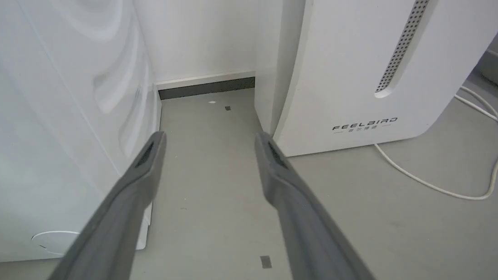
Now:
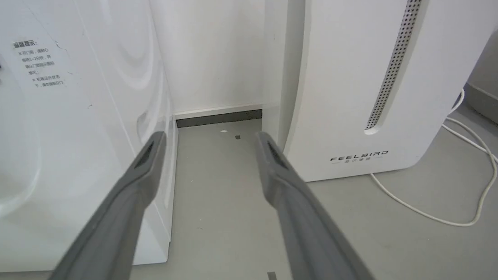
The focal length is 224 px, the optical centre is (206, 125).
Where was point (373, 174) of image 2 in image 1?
[377, 144]
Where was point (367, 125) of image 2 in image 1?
[378, 87]
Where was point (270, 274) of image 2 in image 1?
[263, 258]
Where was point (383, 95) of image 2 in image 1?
[401, 48]
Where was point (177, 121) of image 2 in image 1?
[159, 92]
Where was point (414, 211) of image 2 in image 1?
[423, 184]
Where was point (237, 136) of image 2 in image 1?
[227, 107]
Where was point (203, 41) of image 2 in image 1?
out of view
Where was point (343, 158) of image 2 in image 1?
[347, 127]
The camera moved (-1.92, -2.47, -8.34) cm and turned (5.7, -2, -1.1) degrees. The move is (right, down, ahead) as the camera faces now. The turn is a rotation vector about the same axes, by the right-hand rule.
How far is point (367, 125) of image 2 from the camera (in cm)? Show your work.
In image 1: (378, 87)
Lens distortion: small
Without the rotation = (378, 87) rotated by (-5.7, 2, 1.1) degrees = (389, 112)
Disparity in x = 389 − 367 = 22 px
Pixels from centre = 389 − 206 = 183 px
Depth = (focal length × move right − pixels from centre × move ahead) / disparity = (224 × (-1.92) − 183 × (-8.34)) / 22 = (-430.08 − (-1526.22)) / 22 = 1096.14 / 22 = 49.8 cm
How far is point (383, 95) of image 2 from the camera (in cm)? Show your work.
In image 1: (401, 48)
Lens distortion: too large to triangulate
Estimated depth ≈ 44.4 cm
